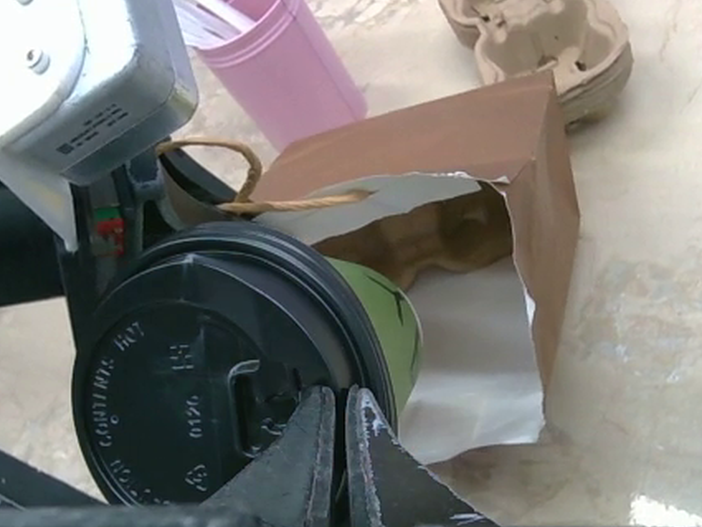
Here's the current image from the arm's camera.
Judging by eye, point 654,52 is 0.547 m from the camera.
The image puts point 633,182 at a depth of 0.492 m.
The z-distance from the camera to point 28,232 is 0.205 m.
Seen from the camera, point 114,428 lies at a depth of 0.162 m.
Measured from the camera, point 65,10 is 0.143 m away.
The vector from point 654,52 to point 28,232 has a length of 0.517 m.
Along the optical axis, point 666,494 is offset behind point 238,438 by 0.220 m.
